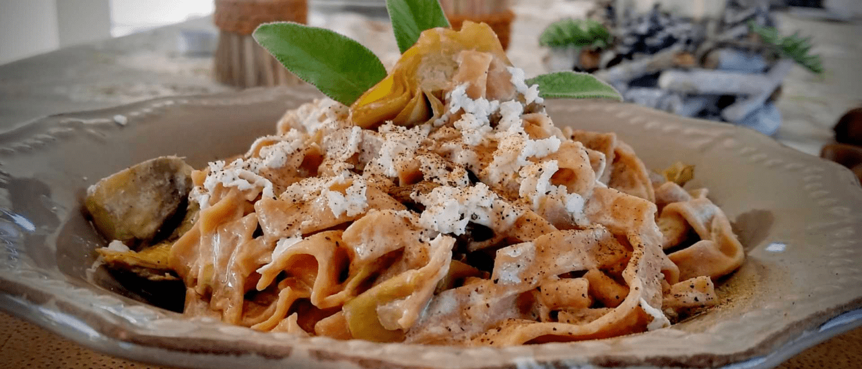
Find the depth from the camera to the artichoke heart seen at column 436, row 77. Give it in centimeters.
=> about 28.7 cm
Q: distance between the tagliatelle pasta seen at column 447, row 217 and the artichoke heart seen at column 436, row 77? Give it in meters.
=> about 0.063 m
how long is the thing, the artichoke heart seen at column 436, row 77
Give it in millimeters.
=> about 48 mm
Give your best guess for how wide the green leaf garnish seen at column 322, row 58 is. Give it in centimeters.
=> about 1.7 cm
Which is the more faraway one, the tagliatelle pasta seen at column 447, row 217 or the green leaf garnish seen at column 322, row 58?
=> the green leaf garnish
